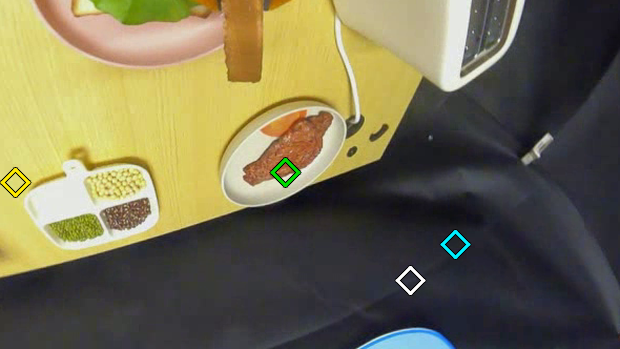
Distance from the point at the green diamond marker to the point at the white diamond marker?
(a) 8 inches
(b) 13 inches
b
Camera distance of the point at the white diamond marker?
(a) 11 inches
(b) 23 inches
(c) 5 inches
b
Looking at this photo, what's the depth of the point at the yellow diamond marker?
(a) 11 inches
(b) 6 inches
a
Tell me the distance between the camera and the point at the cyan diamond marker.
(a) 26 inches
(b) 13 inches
a
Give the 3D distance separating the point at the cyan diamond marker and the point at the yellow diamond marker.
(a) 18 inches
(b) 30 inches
b
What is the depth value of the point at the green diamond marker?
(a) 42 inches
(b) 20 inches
b
